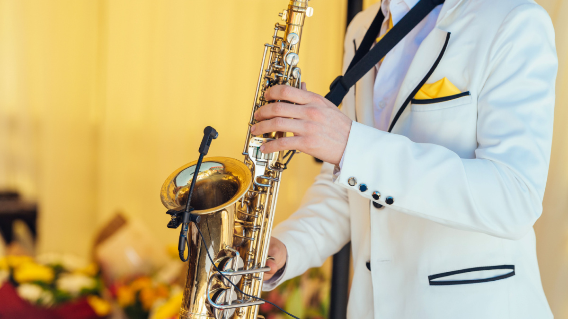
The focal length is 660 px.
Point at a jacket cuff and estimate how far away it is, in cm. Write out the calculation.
Position in the image: (365, 163)
Edges: (361, 124), (368, 198)
Size in pixels = √((368 − 361)² + (198 − 124)²) = 74 px
Real size ≈ 11.4 cm
Distance from the camera = focal length × real size ÷ size in pixels = 660 × 11.4 ÷ 74 = 101.7 cm
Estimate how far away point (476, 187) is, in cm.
97.3
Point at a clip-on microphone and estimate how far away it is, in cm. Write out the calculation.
Position in the image: (188, 209)
Edges: (180, 259), (209, 126)
Size in pixels = √((209 − 180)² + (259 − 126)²) = 136 px
Real size ≈ 21.1 cm
Distance from the camera = focal length × real size ÷ size in pixels = 660 × 21.1 ÷ 136 = 102.4 cm
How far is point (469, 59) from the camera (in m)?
1.081
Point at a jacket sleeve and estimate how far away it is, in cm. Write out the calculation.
Position in the image: (497, 152)
Edges: (400, 211), (556, 64)
Size in pixels = √((556 − 400)² + (211 − 64)²) = 214 px
Real size ≈ 32.4 cm
Distance from the camera = focal length × real size ÷ size in pixels = 660 × 32.4 ÷ 214 = 99.9 cm
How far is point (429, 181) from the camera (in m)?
0.980
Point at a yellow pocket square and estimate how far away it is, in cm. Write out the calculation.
Position in the image: (437, 90)
Edges: (414, 96), (458, 88)
Size in pixels = √((458 − 414)² + (96 − 88)²) = 45 px
Real size ≈ 7.5 cm
Distance from the camera = focal length × real size ÷ size in pixels = 660 × 7.5 ÷ 45 = 110.0 cm
